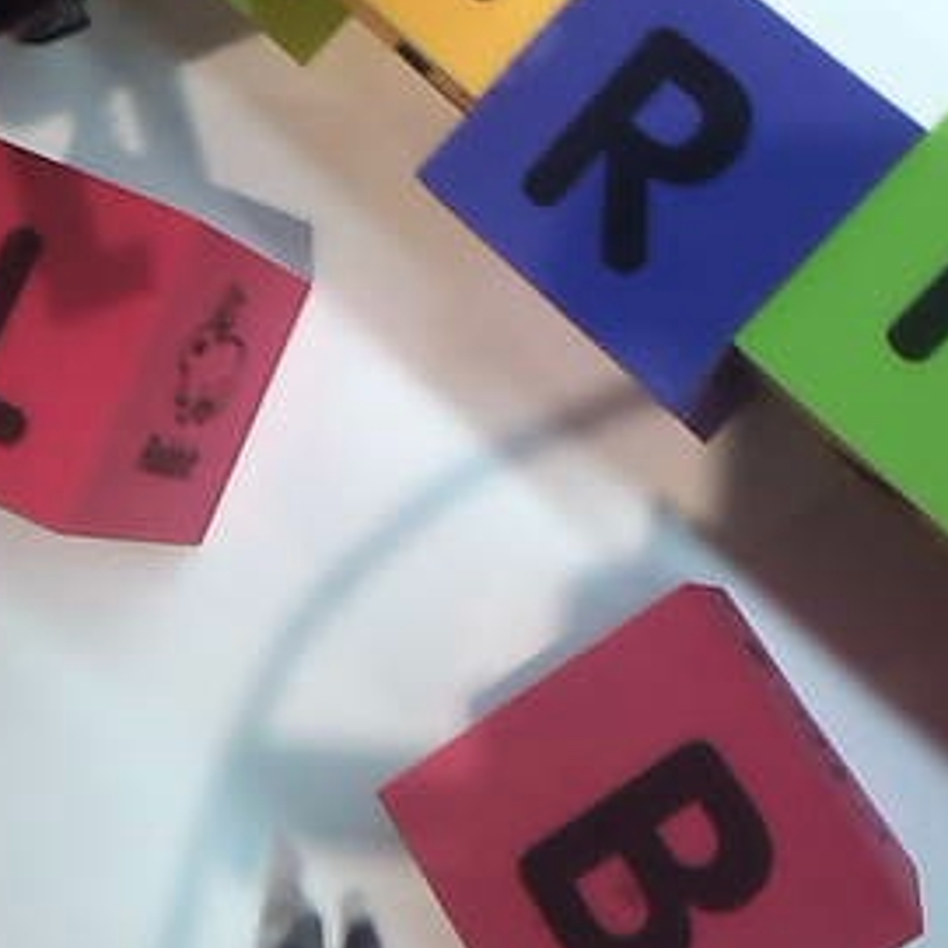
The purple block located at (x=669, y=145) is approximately 4.9 centimetres in width.
